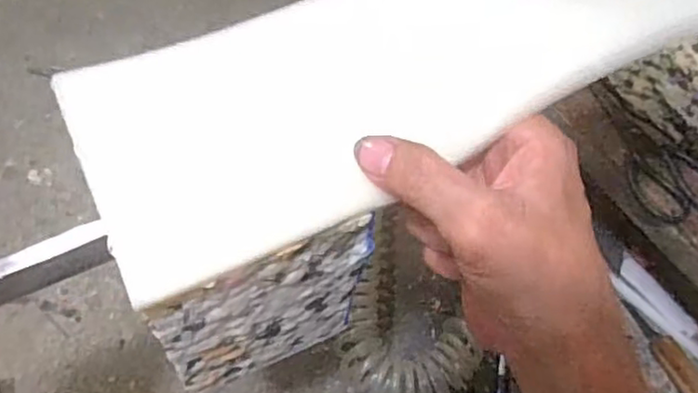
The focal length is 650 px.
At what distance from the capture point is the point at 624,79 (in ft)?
2.480

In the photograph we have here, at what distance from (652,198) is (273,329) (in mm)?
541

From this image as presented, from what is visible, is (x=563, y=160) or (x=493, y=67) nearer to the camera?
(x=563, y=160)

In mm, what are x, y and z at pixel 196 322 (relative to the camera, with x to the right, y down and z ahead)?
(-65, 54, 281)

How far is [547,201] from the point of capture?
242 mm

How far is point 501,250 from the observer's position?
8.99 inches

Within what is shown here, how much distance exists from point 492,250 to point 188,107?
0.460ft

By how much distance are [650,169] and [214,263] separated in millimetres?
628

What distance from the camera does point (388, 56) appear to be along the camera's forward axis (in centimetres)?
29.1

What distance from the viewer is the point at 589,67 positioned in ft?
0.866

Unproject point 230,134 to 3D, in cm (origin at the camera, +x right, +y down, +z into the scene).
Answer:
(-5.0, -2.6, 27.4)

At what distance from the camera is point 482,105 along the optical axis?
27.1 centimetres

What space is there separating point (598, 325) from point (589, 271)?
20 mm

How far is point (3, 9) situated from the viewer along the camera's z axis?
1084mm

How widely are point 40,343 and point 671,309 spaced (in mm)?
778

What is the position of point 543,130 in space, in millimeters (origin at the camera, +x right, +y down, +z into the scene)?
(79, -27, 260)

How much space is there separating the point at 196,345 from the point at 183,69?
12.7 cm

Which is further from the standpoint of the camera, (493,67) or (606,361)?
(493,67)

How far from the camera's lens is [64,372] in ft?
2.464

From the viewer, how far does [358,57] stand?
0.957ft
